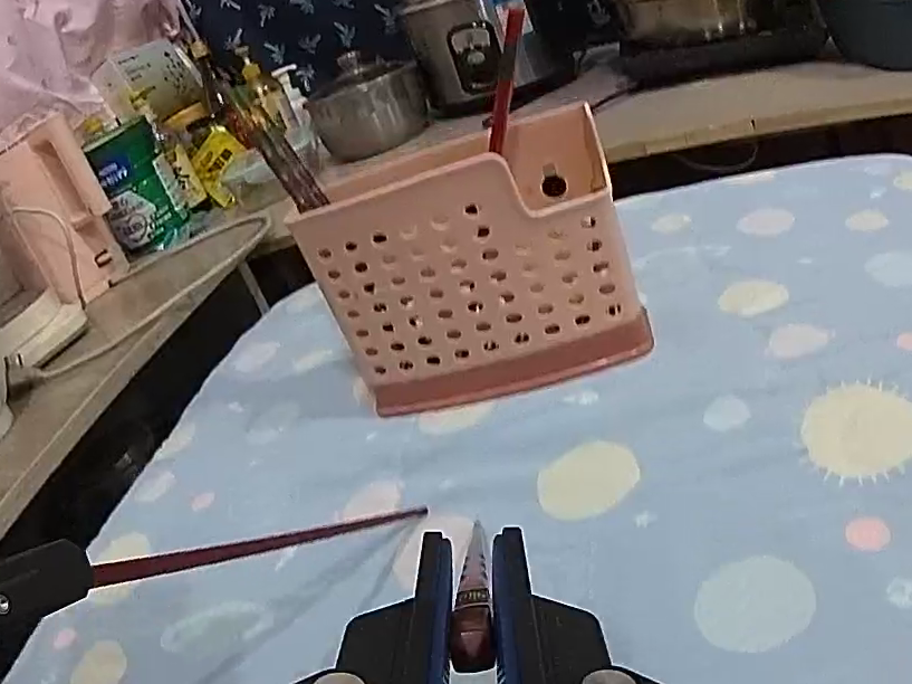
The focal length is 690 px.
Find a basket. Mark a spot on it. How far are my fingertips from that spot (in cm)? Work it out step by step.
Where the fingertips would meet: at (480, 575), depth ≈ 12.9 cm
Basket: at (467, 272), depth ≈ 38.8 cm
Forward = object depth − fingertip depth = 38.8 − 12.9 = 25.9 cm
Right of the fingertips ≈ -0.5 cm
Down from the fingertips ≈ -10.0 cm
Total distance = √(forward² + right² + down²) = √(25.9² + (-0.5)² + (-10.0)²) = 27.8 cm
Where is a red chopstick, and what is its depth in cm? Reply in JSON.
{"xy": [498, 130], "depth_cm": 34.9}
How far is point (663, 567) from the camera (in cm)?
28.1
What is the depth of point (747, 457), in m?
0.310
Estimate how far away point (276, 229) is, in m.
0.831
